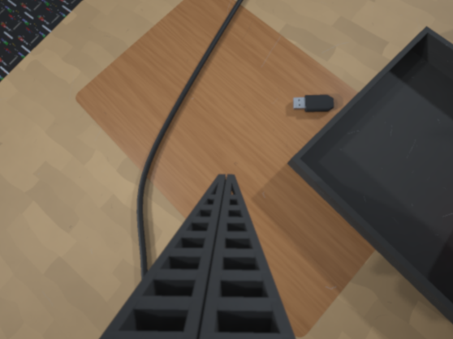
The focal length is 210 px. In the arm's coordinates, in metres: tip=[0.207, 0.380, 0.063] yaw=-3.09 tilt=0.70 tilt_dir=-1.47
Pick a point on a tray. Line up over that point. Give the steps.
Tray: at (420, 175)
Where the gripper would land if lowered vertically: (238, 187)
Offset right in the picture ≈ 0.174 m
Offset up in the picture ≈ 0.011 m
Picture right, in the arm's axes = (cos(yaw), sin(yaw)) = (cos(-3.09), sin(-3.09)) = (-0.999, -0.052)
Picture up, in the arm's axes = (-sin(yaw), cos(yaw)) = (0.052, -0.999)
Move = offset right × picture right + offset up × picture up = 0.174 × (-0.999, -0.052) + 0.011 × (0.052, -0.999) = (-0.173, -0.020) m
Goal = tip + move = (0.207, 0.380) + (-0.173, -0.020) = (0.034, 0.360) m
Length of the move = √((-0.173)² + (-0.020)²) = 0.174 m
Lined up to begin with (within 0.02 m)? 0.174 ≥ 0.02, so no
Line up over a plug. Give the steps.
Plug: at (313, 103)
Where the gripper would land if lowered vertically: (238, 187)
Offset right in the picture ≈ 0.077 m
Offset up in the picture ≈ 0.085 m
Picture right, in the arm's axes = (cos(yaw), sin(yaw)) = (cos(-3.09), sin(-3.09)) = (-0.999, -0.052)
Picture up, in the arm's axes = (-sin(yaw), cos(yaw)) = (0.052, -0.999)
Move = offset right × picture right + offset up × picture up = 0.077 × (-0.999, -0.052) + 0.085 × (0.052, -0.999) = (-0.073, -0.089) m
Goal = tip + move = (0.207, 0.380) + (-0.073, -0.089) = (0.134, 0.291) m
Length of the move = √((-0.073)² + (-0.089)²) = 0.115 m
Lined up to begin with (within 0.02 m)? 0.115 ≥ 0.02, so no
